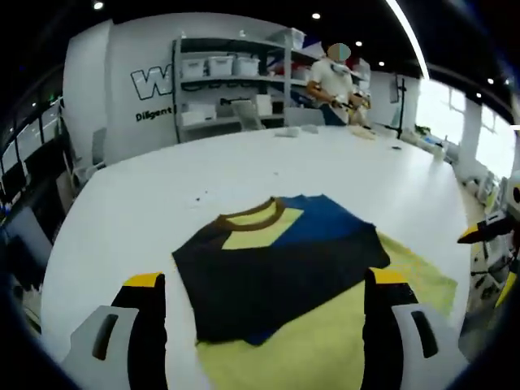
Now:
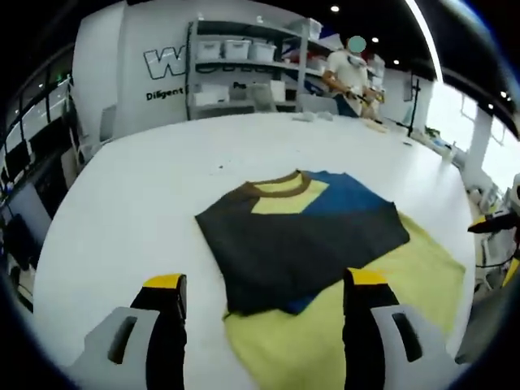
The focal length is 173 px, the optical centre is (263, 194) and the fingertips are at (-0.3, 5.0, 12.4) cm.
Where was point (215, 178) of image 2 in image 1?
[192, 211]
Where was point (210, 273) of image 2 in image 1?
[182, 307]
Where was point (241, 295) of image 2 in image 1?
[208, 327]
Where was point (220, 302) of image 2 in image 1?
[191, 333]
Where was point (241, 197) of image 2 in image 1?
[214, 233]
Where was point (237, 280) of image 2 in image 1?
[206, 314]
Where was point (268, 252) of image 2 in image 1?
[235, 288]
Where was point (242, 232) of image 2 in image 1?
[213, 270]
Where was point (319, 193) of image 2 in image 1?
[292, 222]
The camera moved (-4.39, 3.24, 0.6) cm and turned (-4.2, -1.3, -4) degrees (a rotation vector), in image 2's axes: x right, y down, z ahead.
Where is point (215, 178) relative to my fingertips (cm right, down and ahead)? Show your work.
Same point in image 1: (192, 211)
Lens distortion: too large to triangulate
Estimated depth ≈ 32.9 cm
Right of the camera ≈ -9.4 cm
Down from the camera ≈ -3.2 cm
Offset = (right, down, depth) − fingertips = (-9.4, -3.2, 32.9) − (-0.3, 5.0, 12.4) = (-9.1, -8.2, 20.5) cm
Between the fingers? no
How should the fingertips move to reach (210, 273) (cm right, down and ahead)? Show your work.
Same point in image 1: (182, 307)
Lens distortion: too large to triangulate
Estimated depth ≈ 17.1 cm
Right of the camera ≈ -6.0 cm
Down from the camera ≈ 8.7 cm
Offset = (right, down, depth) − fingertips = (-6.0, 8.7, 17.1) − (-0.3, 5.0, 12.4) = (-5.7, 3.7, 4.7) cm
Between the fingers? no
